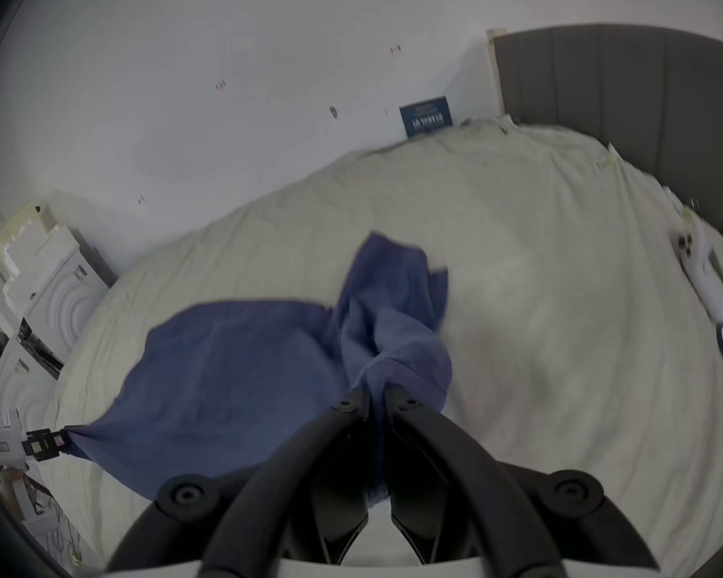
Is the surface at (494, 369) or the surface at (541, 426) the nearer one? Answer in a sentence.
For the surface at (494, 369) versus the surface at (541, 426), closer to the camera is the surface at (541, 426).

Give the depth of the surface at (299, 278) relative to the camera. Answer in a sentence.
In camera coordinates, the surface at (299, 278) has a depth of 40.0 centimeters.

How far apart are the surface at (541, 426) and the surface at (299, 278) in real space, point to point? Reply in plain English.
Straight-line distance, the surface at (541, 426) to the surface at (299, 278): 36.2 centimeters.

